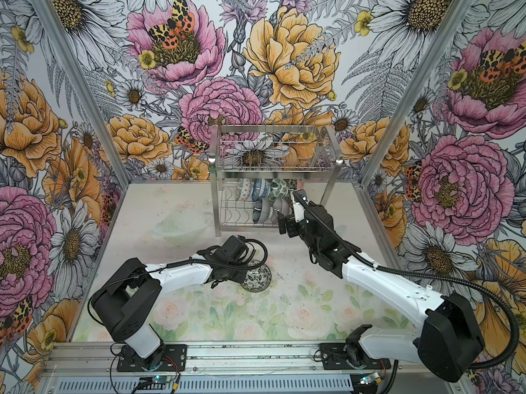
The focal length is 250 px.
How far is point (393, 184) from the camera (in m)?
1.067
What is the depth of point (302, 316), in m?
0.838
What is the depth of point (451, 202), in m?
0.783
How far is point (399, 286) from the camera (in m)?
0.486
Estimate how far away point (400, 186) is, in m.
1.023
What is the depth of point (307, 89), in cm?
92.9
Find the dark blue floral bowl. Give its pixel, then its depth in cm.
(257, 204), 106.1 cm
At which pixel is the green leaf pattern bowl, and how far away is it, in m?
(280, 188), 1.043 m
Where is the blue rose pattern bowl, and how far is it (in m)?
(256, 184), 1.144 m
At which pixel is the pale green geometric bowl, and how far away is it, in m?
(244, 183), 1.040 m
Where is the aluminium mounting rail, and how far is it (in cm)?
(60, 359), 76.0 cm
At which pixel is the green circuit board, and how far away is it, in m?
(158, 379), 0.715 m
